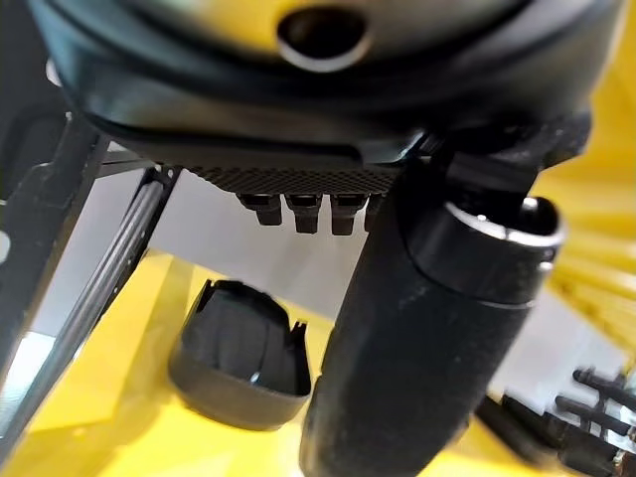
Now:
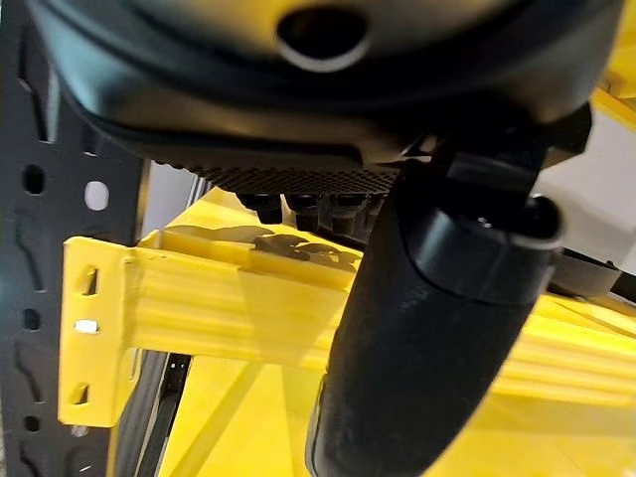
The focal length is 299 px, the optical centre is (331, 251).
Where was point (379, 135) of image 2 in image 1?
on the gripper
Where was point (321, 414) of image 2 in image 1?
on the gripper
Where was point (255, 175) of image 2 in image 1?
on the gripper
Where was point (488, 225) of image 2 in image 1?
on the gripper
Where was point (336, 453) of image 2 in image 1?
on the gripper
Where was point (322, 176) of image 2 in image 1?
on the gripper
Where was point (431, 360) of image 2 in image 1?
on the gripper
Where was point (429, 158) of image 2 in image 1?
on the gripper
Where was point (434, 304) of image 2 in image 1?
on the gripper
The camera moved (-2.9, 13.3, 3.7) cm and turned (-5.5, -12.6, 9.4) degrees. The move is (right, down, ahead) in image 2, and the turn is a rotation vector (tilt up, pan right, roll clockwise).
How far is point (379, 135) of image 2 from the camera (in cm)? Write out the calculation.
Match in image 1: it moves with the camera, so can't triangulate
Depth by eye ≈ 5.7 cm
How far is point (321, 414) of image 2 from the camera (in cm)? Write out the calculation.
Match in image 1: it moves with the camera, so can't triangulate
Depth by eye ≈ 9.1 cm
